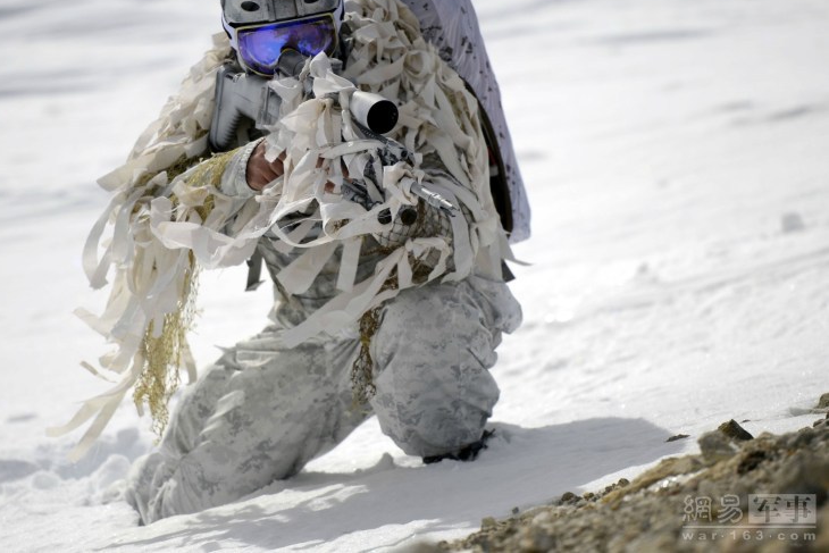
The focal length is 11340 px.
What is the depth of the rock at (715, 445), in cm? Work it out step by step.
Opposite edges: (702, 457), (735, 444)
Actual size ≈ 5.5 cm
Size in pixels = √((735 - 702)² + (457 - 444)²) = 35 px
Distance from the camera = focal length × actual size / size in pixels = 11340 × 5.5 / 35 = 1782.0 cm
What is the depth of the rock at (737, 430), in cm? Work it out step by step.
Opposite edges: (723, 422), (746, 441)
Actual size ≈ 4.6 cm
Size in pixels = √((746 - 723)² + (441 - 422)²) = 30 px
Distance from the camera = focal length × actual size / size in pixels = 11340 × 4.6 / 30 = 1738.8 cm
